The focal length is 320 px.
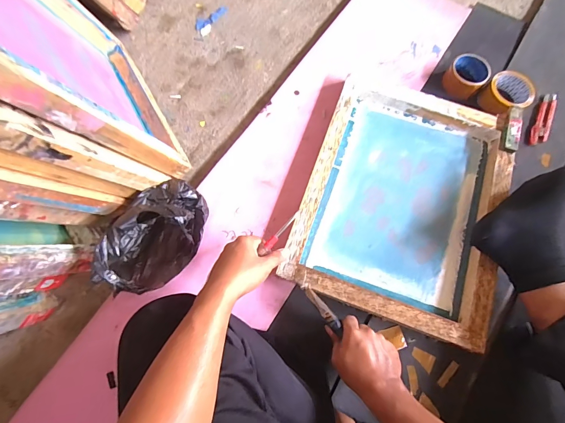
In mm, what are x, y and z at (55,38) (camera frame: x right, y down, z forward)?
(-376, -287, 531)

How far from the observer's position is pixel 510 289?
1.843 ft

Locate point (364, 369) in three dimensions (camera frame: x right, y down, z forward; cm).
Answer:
(11.6, 22.4, 45.5)

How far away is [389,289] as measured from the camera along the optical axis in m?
0.596

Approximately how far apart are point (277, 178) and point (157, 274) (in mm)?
289

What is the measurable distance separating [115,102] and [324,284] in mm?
514

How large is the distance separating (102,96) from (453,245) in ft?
2.295

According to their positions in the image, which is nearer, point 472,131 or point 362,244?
point 362,244

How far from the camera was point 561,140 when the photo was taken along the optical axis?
0.695m

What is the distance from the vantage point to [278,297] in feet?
1.920

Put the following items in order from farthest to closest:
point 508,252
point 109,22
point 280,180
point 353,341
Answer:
point 109,22 > point 280,180 > point 508,252 > point 353,341

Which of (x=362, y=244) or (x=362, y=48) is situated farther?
(x=362, y=48)

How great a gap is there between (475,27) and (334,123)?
18.54 inches

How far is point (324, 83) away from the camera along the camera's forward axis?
2.372 ft

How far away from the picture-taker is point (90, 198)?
0.519 m

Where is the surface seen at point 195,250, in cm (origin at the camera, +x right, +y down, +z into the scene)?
(-15.7, 7.0, 58.0)

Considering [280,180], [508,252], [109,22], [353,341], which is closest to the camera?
[353,341]

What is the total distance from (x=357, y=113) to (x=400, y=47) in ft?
0.730

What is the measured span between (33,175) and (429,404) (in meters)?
0.689

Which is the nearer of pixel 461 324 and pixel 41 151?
pixel 41 151

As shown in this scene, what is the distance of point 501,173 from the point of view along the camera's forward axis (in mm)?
629

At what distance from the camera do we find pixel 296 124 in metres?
0.690

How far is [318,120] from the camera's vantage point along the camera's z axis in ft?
2.235
